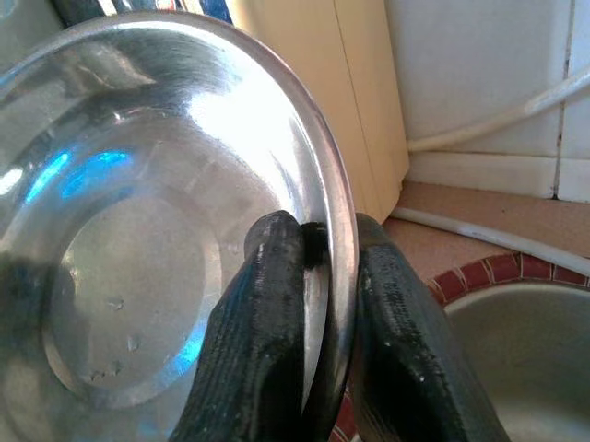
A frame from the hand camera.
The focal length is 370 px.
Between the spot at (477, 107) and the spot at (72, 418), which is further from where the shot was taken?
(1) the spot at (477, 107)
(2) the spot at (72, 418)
(1)
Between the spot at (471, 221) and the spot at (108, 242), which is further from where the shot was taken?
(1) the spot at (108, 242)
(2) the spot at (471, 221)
(2)
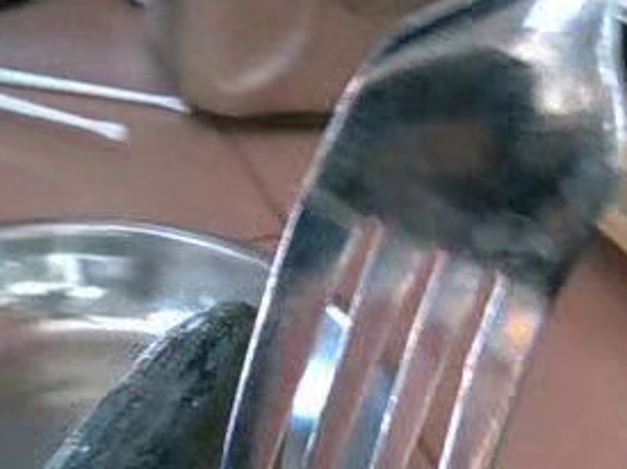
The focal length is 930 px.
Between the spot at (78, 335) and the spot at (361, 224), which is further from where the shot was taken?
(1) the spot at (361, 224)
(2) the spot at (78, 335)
(2)
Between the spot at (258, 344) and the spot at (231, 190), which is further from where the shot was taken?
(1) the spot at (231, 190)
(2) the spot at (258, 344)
(1)
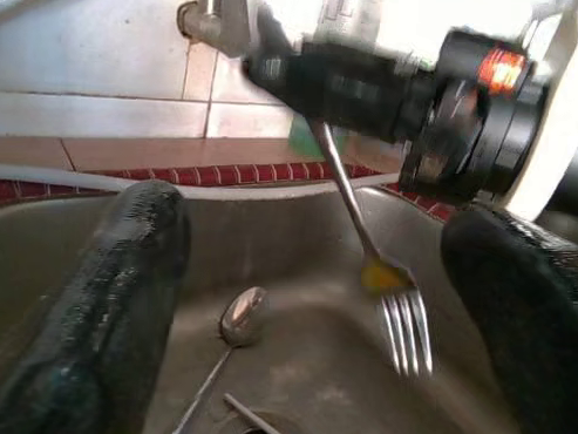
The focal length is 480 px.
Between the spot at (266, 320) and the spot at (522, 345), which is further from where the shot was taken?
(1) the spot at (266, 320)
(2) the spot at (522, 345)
(1)
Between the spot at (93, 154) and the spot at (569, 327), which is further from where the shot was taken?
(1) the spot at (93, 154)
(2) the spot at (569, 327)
(1)
